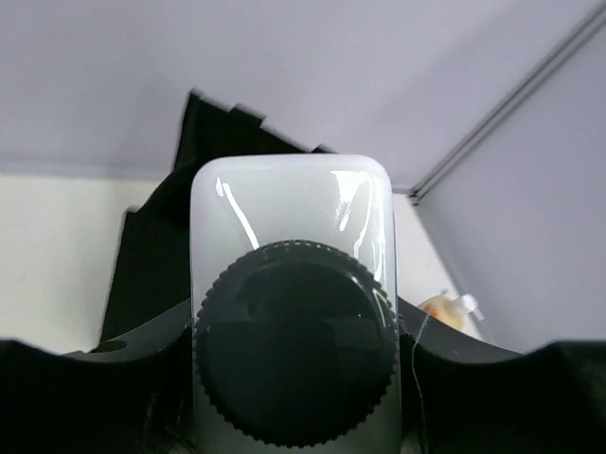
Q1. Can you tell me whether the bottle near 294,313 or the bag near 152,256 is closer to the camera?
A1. bottle

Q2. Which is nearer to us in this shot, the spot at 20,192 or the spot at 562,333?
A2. spot at 20,192

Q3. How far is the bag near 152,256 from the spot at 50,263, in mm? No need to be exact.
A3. 312

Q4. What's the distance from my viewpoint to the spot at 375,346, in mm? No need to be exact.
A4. 72

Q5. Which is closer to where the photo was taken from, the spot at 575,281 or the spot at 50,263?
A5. spot at 50,263

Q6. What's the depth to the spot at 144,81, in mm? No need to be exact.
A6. 536

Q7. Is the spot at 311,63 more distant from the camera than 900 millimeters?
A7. No.

